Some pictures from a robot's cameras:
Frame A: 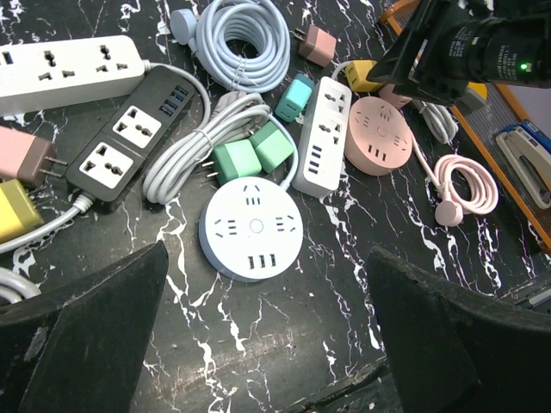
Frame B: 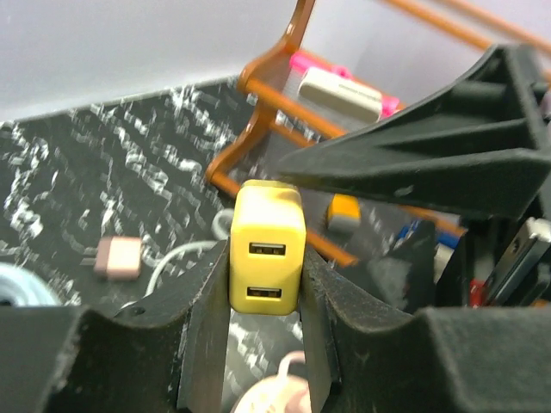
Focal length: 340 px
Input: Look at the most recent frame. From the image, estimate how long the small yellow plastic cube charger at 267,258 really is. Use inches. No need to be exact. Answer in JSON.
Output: {"estimate_in": 2}
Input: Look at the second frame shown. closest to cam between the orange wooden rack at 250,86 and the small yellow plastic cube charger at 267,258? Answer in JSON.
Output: {"estimate": "small yellow plastic cube charger"}
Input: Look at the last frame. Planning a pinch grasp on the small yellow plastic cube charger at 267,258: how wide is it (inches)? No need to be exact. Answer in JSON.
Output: {"estimate_in": 1}
